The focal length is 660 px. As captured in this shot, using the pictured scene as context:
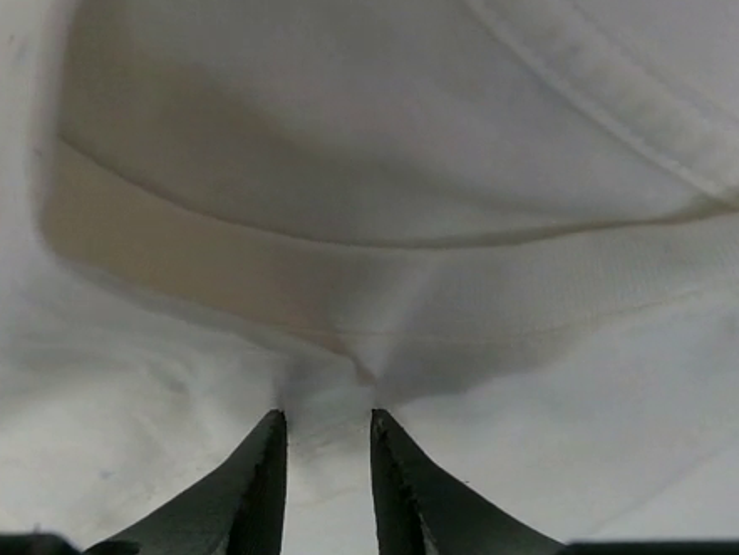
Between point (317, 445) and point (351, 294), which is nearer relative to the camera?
point (351, 294)

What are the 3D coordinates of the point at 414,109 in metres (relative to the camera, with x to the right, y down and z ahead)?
(0.006, -0.024, 0.099)

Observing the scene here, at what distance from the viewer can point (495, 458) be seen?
157mm

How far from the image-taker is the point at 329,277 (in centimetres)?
12.1

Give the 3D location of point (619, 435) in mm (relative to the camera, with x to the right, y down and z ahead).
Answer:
(56, 36, 148)

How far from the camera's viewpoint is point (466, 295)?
0.12 meters

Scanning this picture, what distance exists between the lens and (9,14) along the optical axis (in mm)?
90

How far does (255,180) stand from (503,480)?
0.331ft

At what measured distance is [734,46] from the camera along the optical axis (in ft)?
0.30

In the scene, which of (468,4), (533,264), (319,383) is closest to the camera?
(468,4)

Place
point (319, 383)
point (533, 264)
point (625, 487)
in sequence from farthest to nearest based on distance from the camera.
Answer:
point (625, 487)
point (319, 383)
point (533, 264)

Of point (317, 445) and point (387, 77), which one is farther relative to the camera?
point (317, 445)

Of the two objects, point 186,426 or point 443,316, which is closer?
point 443,316

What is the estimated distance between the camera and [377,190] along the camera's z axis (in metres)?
0.11

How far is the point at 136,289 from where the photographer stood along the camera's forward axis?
119 mm

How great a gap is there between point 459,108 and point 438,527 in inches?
2.30

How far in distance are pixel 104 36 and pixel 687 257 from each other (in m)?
0.10

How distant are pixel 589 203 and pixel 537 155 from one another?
13 mm

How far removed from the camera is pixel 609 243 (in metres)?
0.11

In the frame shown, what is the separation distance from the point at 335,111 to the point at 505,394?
0.07m

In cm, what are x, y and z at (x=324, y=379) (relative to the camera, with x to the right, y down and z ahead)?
(-1.0, 2.2, 13.8)

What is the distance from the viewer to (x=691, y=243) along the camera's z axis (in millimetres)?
113
